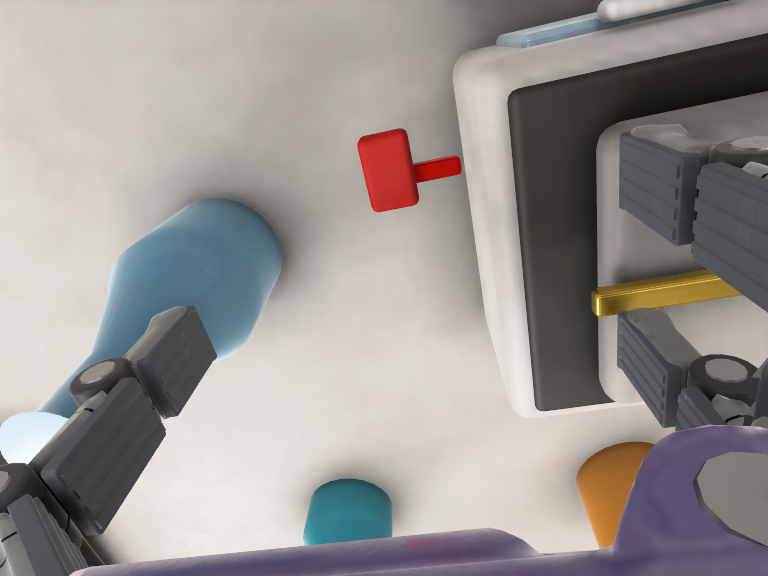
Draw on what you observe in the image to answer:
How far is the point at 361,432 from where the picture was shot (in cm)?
35.7

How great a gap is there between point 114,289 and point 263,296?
69 millimetres

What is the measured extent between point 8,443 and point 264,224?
161 millimetres

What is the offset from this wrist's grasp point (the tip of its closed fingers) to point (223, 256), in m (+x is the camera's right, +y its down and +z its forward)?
(-0.081, -0.018, 0.076)

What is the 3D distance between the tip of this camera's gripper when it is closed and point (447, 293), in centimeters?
15.6

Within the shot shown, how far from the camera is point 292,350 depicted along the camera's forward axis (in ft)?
1.064

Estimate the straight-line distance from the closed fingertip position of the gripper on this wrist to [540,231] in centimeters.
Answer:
6.4

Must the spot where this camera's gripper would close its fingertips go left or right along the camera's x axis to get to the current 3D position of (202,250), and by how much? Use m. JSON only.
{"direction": "left", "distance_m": 0.089}

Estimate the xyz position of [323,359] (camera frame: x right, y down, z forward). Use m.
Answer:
(-0.042, 0.049, 0.327)

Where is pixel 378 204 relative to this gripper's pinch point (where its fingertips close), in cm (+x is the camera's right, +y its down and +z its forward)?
(-0.7, -3.9, 5.6)

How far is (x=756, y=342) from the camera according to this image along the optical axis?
0.169 metres

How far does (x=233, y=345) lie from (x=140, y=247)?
0.062 metres

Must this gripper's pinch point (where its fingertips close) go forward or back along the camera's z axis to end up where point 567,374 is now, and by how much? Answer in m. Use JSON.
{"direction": "forward", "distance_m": 0.057}

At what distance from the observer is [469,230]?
279mm

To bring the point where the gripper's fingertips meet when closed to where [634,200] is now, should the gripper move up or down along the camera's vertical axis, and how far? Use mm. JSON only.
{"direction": "up", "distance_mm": 25}

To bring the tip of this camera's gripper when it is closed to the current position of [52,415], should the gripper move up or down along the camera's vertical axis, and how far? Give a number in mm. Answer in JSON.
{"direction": "down", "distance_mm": 35}

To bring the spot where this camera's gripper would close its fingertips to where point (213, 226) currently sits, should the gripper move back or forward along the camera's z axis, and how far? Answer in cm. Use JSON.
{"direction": "forward", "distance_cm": 9.1}

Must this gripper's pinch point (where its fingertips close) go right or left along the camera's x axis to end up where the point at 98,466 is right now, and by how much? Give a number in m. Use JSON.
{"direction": "left", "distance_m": 0.067}

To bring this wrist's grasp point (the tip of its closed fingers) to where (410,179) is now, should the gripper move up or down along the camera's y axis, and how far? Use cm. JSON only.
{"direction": "up", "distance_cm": 4.8}

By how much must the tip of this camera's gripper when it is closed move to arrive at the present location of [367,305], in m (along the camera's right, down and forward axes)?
(-0.016, 0.008, 0.158)
